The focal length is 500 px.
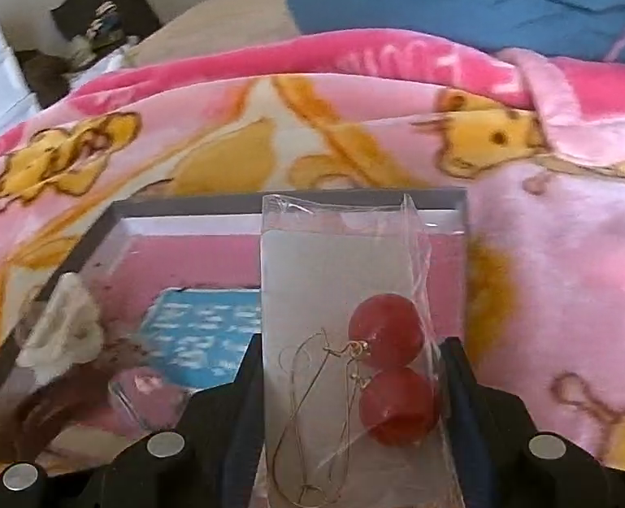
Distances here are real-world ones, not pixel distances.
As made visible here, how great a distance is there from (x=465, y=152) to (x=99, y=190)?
389 mm

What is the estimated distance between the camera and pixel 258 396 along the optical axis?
0.334ft

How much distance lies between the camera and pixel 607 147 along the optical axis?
1.140 ft

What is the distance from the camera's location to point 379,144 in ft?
1.431

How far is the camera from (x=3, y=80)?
136.1cm

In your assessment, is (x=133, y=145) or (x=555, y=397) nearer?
(x=555, y=397)

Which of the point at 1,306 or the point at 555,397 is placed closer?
the point at 555,397

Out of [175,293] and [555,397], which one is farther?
[175,293]

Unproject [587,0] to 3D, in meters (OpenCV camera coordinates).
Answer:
(0.283, -0.264, 0.413)

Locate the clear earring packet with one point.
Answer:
(361, 376)

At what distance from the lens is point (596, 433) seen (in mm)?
205

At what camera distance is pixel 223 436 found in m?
0.083

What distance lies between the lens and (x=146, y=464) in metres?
0.072

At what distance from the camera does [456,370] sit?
0.327 feet

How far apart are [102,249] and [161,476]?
0.376 meters

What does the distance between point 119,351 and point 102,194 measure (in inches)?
10.48

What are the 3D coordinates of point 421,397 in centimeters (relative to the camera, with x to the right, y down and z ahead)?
(2.2, 3.0, 9.9)

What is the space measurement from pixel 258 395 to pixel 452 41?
0.463 m
